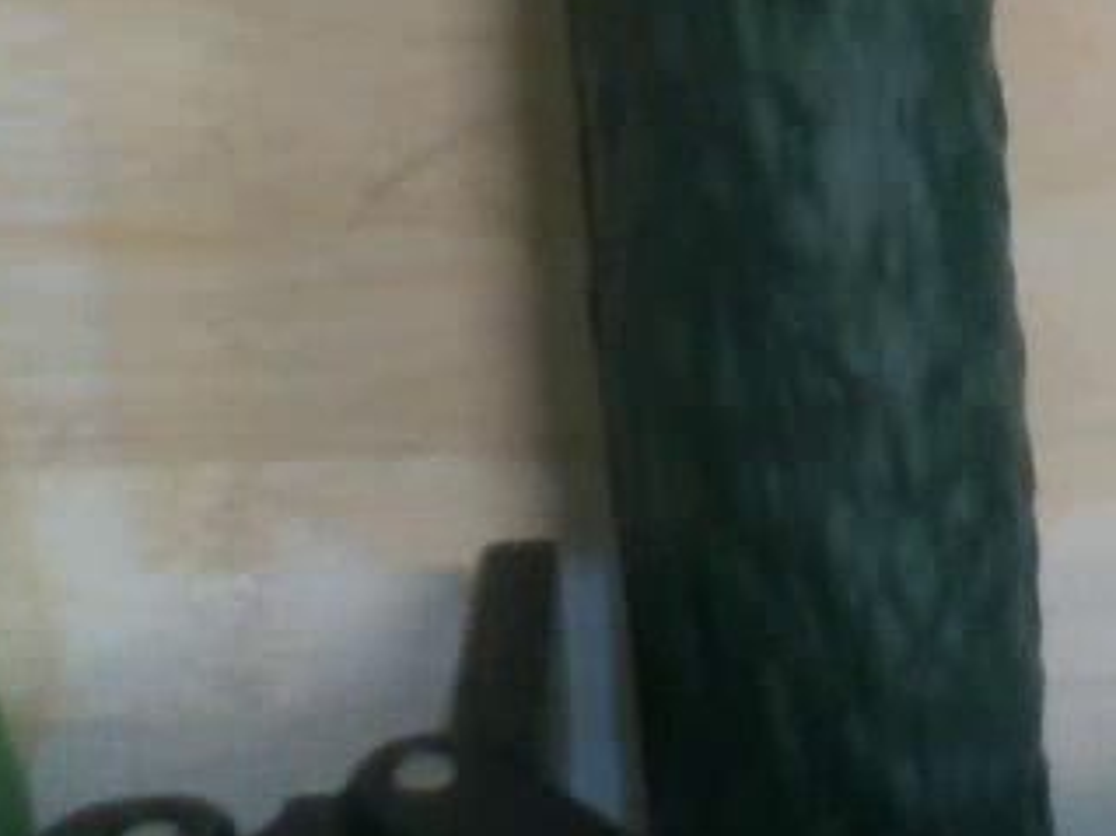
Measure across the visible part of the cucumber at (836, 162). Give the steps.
Real size ~ 3.5 cm
Edges: (586, 179), (1001, 151)
Size in the image = sqrt((1001 - 586)**2 + (179 - 151)**2) = 416 px
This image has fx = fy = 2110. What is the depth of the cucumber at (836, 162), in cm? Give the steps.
Distance = focal length * real size / size in the image = 2110 * 3.5 / 416 = 17.8 cm
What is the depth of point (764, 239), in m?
0.169
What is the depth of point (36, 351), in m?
0.208
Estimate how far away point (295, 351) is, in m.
0.210
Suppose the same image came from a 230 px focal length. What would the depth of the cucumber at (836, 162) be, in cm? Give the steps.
Distance = focal length * real size / size in the image = 230 * 3.5 / 416 = 1.9 cm
